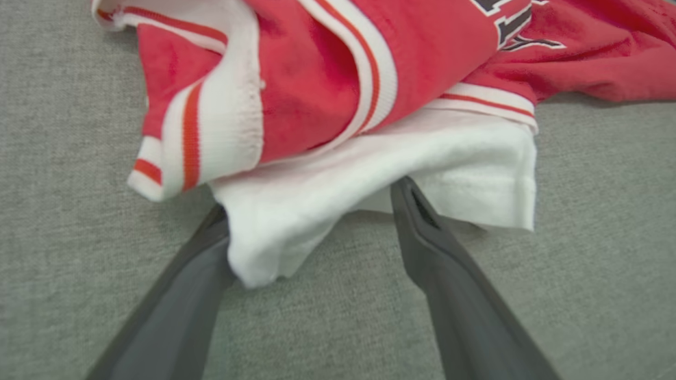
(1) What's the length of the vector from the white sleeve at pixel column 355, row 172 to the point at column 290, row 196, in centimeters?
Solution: ~2.0 cm
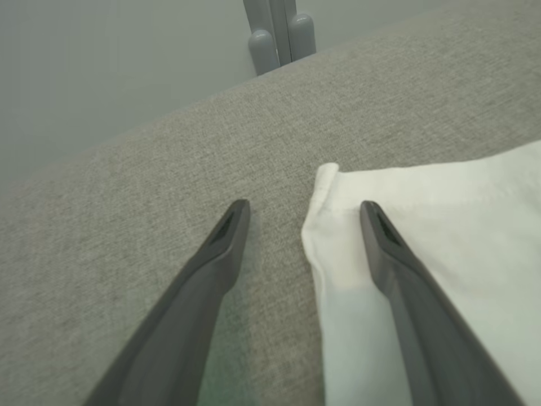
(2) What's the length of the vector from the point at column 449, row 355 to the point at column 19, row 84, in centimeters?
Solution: ~50.2 cm
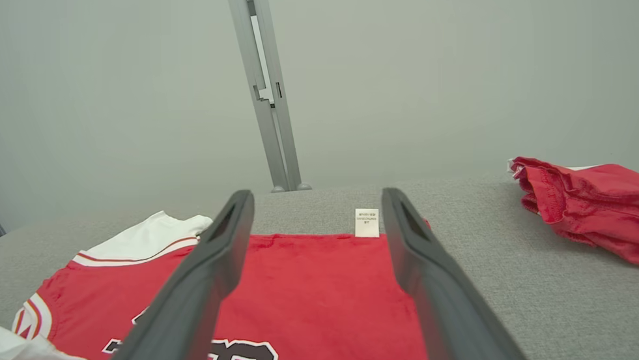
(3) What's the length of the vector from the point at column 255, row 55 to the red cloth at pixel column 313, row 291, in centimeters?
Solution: ~58.4 cm
